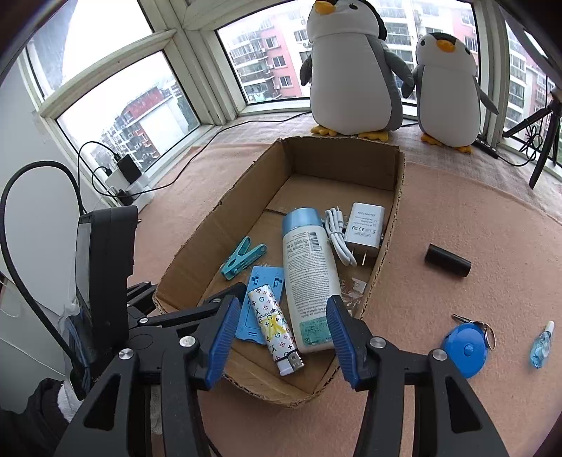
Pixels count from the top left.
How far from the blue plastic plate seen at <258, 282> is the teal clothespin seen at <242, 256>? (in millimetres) Best guess: 36 millimeters.
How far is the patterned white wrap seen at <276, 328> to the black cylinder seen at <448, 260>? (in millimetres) 175 millimeters or so.
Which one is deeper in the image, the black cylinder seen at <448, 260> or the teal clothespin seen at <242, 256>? That would be the teal clothespin.
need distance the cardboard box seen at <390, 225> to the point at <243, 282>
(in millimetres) I'd say 154 millimeters.
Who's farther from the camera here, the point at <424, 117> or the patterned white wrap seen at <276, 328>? The point at <424, 117> is farther.
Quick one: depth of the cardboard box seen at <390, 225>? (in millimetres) 152 millimeters, roughly.
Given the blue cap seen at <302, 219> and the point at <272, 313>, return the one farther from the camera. I think the blue cap seen at <302, 219>.
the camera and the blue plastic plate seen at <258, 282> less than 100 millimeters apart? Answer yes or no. No.
